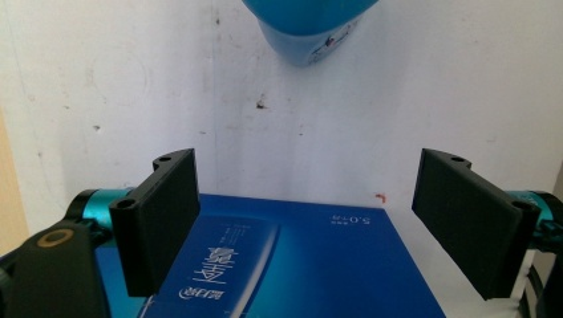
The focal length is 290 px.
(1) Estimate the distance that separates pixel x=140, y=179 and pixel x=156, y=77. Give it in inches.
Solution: 3.9
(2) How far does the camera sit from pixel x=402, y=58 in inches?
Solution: 9.2
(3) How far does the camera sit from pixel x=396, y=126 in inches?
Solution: 9.7
